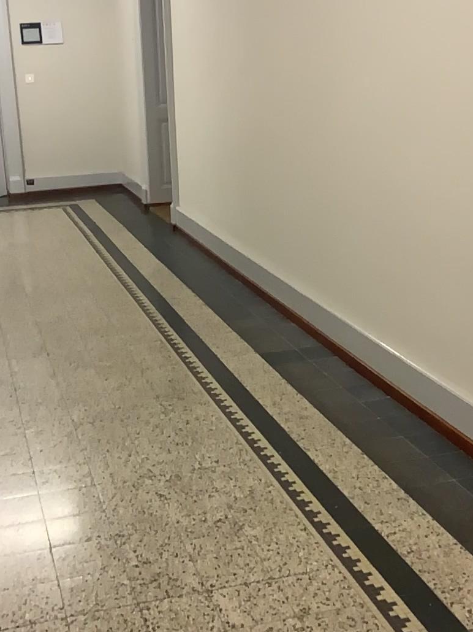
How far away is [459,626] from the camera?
257cm

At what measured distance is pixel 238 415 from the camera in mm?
4074

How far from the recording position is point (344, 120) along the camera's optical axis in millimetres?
4524

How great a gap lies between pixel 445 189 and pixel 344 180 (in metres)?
0.97

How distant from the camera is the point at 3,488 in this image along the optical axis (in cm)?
346

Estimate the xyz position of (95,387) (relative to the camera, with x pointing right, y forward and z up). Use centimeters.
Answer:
(-64, 446, -33)

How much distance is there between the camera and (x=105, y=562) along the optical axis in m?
2.97

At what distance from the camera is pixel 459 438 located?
375 centimetres

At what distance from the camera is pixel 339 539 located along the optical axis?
3042mm

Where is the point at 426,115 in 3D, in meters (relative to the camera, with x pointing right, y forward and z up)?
(0.73, 3.75, 0.76)

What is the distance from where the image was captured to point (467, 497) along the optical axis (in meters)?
3.27

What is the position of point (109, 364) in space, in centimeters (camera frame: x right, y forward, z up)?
(-62, 476, -24)

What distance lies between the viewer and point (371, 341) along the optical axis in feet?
14.6
